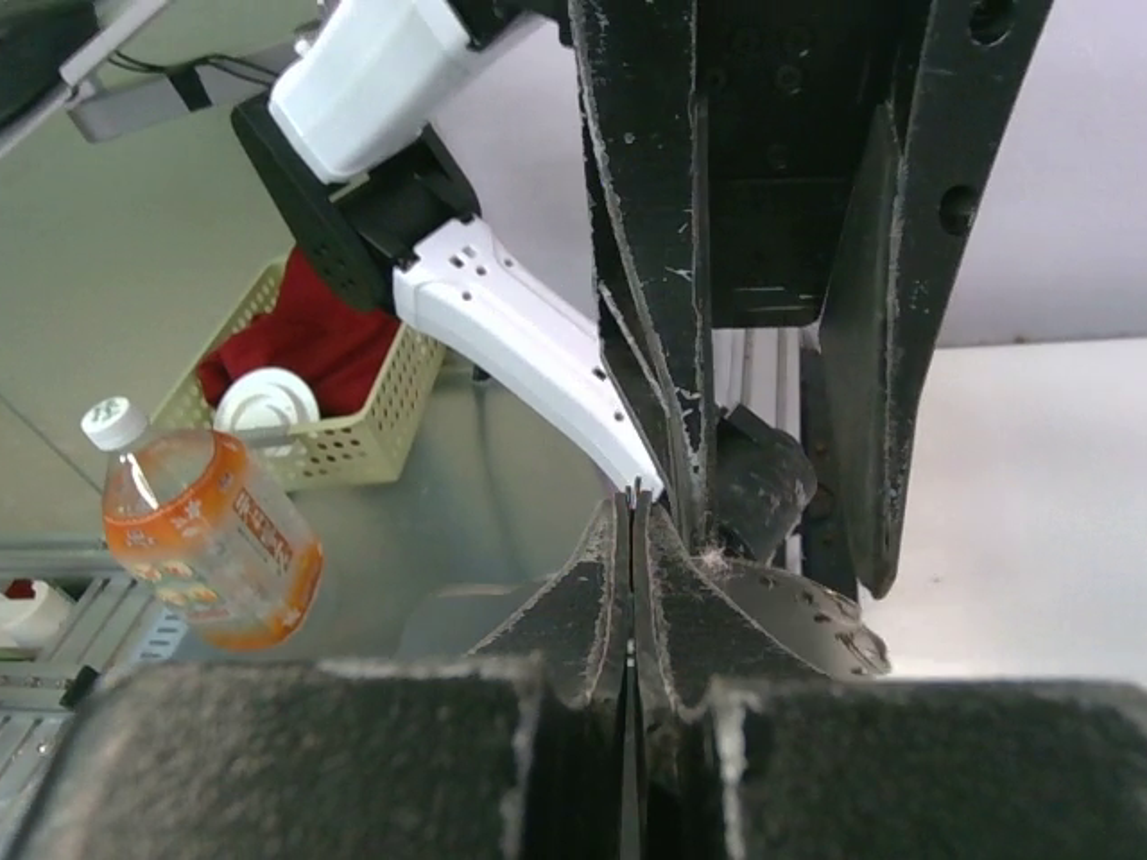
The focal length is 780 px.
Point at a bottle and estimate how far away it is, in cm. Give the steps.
Position in the image: (206, 529)
Edge pixels: (90, 411), (300, 621)
Size in pixels = √((300 − 90)² + (621 − 411)²) = 297 px
Physical size ≈ 19.5 cm
Depth = focal length × physical size / size in pixels = 780 × 19.5 / 297 = 51.2 cm
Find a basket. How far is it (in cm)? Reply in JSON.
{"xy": [350, 448], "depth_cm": 62.5}
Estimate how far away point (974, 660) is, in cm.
45.7
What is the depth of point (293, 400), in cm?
66.8
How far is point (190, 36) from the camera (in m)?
0.563
